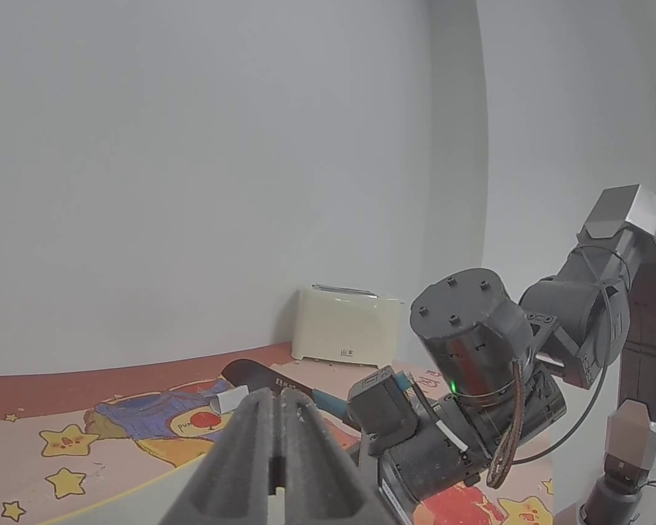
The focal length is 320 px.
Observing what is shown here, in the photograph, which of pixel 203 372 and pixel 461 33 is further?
pixel 461 33

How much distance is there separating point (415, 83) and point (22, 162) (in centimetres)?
153.4

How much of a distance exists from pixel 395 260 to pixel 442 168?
61.0 cm

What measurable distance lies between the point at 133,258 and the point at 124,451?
0.294 metres

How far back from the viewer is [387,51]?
110.5cm

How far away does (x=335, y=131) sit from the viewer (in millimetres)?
860

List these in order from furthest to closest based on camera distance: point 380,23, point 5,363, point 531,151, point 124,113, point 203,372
point 531,151
point 380,23
point 203,372
point 124,113
point 5,363

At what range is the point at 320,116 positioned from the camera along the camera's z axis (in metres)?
0.798

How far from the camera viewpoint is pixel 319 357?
69.1 cm

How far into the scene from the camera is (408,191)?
1341mm

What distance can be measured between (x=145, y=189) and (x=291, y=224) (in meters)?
0.370

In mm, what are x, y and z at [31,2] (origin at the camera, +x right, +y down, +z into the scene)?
(-399, -363, 230)

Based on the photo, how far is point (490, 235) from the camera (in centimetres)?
127.0

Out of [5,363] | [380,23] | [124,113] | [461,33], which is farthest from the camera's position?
[461,33]

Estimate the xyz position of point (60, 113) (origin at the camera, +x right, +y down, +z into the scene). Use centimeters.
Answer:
(-36.6, -20.4, 31.3)

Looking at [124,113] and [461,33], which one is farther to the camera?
[461,33]

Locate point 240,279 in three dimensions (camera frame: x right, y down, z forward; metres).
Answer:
(-0.179, 0.036, 0.644)

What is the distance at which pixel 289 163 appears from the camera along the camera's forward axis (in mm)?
722

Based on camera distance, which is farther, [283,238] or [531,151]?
[531,151]

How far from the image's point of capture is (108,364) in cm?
42.4

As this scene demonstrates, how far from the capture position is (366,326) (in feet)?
2.294

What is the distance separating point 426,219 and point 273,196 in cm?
108.1

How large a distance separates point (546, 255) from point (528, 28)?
1.033 meters
